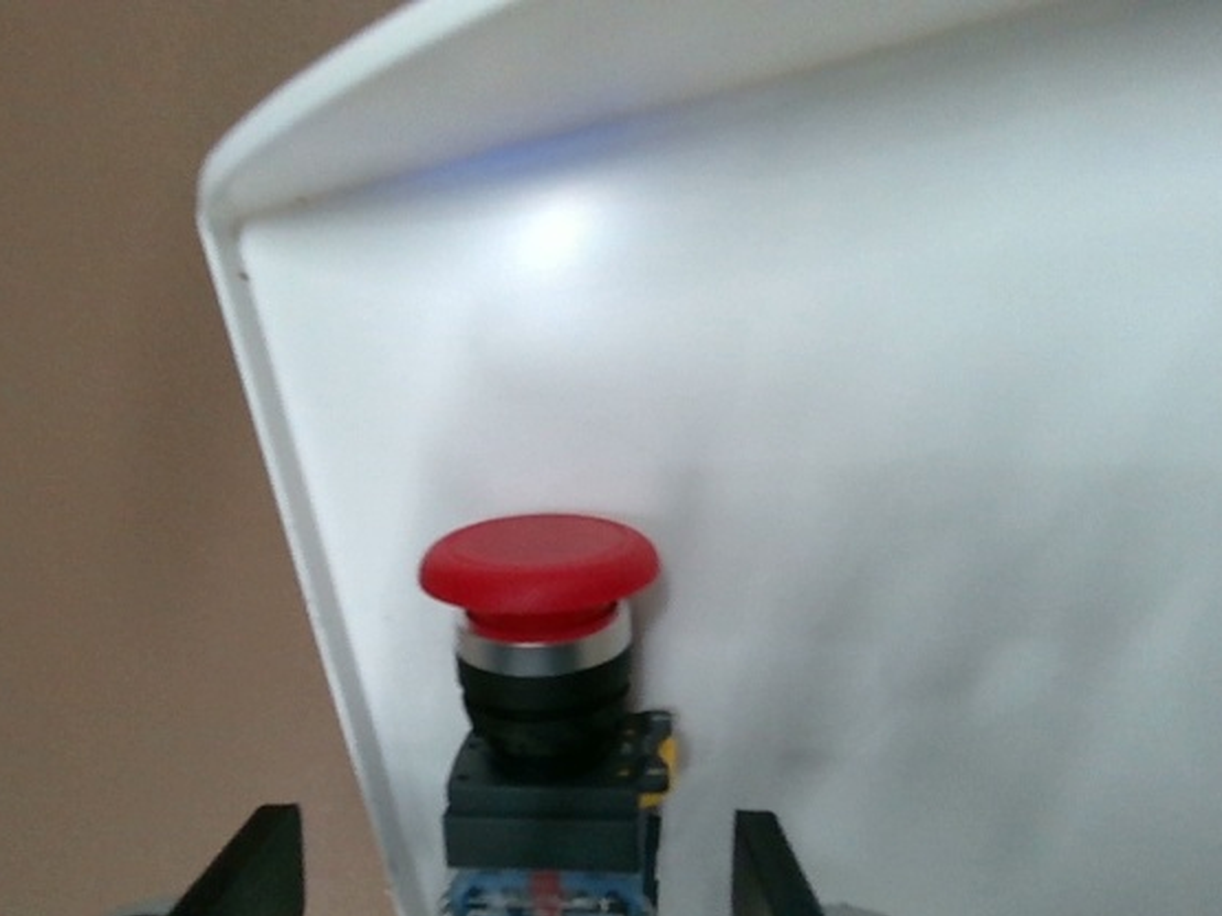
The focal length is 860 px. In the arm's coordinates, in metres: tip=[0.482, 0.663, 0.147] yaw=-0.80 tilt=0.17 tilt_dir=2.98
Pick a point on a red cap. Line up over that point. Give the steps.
Red cap: at (538, 578)
Going straight down, the gripper lands at: (548, 769)
Offset right in the picture: about -0.001 m
Offset up in the picture: about 0.045 m
Picture right, in the arm's axes = (cos(yaw), sin(yaw)) = (cos(-0.80), sin(-0.80)) = (0.697, -0.717)
Picture up, in the arm's axes = (-sin(yaw), cos(yaw)) = (0.717, 0.697)
Move = offset right * picture right + offset up * picture up = -0.001 * (0.697, -0.717) + 0.045 * (0.717, 0.697) = (0.032, 0.032) m
Target = tip + move = (0.482, 0.663) + (0.032, 0.032) = (0.514, 0.695) m
Length of the move = sqrt(0.032^2 + 0.032^2) = 0.045 m
Already lined up (within 0.02 m)? 0.045 >= 0.02, so no
